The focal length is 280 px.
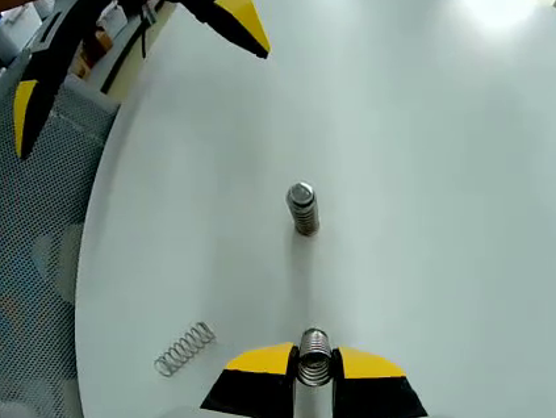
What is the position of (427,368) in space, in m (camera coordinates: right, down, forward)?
(0.100, 0.110, 0.148)

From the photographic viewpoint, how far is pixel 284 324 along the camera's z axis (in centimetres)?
17.4

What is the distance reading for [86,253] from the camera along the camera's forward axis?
21.4 cm

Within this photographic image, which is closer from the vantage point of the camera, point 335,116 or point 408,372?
point 408,372

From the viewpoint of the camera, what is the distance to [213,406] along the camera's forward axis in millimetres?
63

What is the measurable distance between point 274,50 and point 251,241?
202 mm

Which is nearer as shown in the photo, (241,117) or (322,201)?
(322,201)

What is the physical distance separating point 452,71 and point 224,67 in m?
0.24

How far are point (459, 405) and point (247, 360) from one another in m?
0.17

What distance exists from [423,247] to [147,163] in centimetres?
23.9

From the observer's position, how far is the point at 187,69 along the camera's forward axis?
0.27 metres

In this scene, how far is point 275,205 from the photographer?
20.3cm

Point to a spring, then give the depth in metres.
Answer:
(312, 359), 0.100 metres

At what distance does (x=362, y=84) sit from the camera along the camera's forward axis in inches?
9.14

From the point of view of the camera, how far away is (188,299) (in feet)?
0.62

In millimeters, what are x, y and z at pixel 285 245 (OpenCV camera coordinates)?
(5, 25, 192)

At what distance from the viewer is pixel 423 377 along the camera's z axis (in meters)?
0.15

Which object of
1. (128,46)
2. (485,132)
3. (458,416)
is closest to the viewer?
(458,416)
